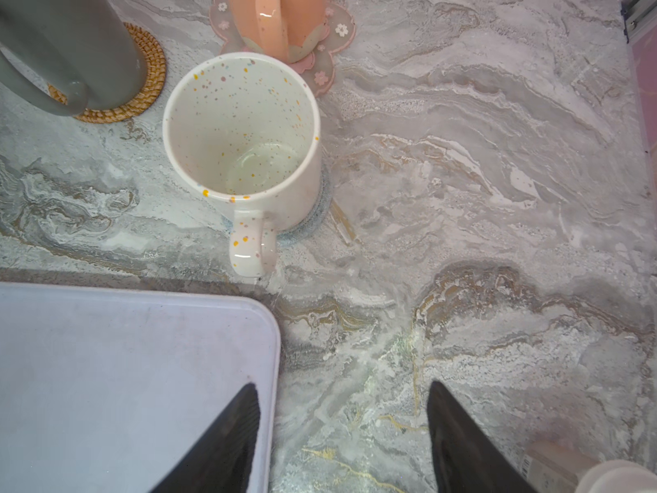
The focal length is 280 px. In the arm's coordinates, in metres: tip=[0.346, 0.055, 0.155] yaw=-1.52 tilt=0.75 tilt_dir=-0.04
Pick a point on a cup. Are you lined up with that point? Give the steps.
Cup: pixel (241, 114)
Going straight down, the gripper lands at: (326, 357)
Gap right in the image ≈ -0.070 m
Gap up in the image ≈ 0.170 m
Image right, in the arm's axes = (cos(yaw), sin(yaw)) = (cos(-1.52), sin(-1.52)) = (0.051, -0.999)
Image up, in the arm's axes = (-sin(yaw), cos(yaw)) = (0.999, 0.051)
Move = gap right × image right + gap up × image up = -0.070 × (0.051, -0.999) + 0.170 × (0.999, 0.051) = (0.166, 0.079) m
New position = tip + move = (0.346, 0.055) + (0.166, 0.079) = (0.512, 0.134) m
Length of the move = √(0.166² + 0.079²) = 0.184 m
Lined up (within 0.02 m)? 0.184 ≥ 0.02, so no
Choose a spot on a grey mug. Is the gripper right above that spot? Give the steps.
Grey mug: pixel (72, 40)
Going straight down, the gripper lands at: (326, 357)
Gap right in the image ≈ -0.195 m
Gap up in the image ≈ 0.213 m
Image right, in the arm's axes = (cos(yaw), sin(yaw)) = (cos(-1.52), sin(-1.52)) = (0.051, -0.999)
Image up, in the arm's axes = (-sin(yaw), cos(yaw)) = (0.999, 0.051)
Move = gap right × image right + gap up × image up = -0.195 × (0.051, -0.999) + 0.213 × (0.999, 0.051) = (0.203, 0.206) m
New position = tip + move = (0.346, 0.055) + (0.203, 0.206) = (0.549, 0.261) m
Length of the move = √(0.203² + 0.206²) = 0.289 m
Lined up (within 0.02 m)? 0.289 ≥ 0.02, so no
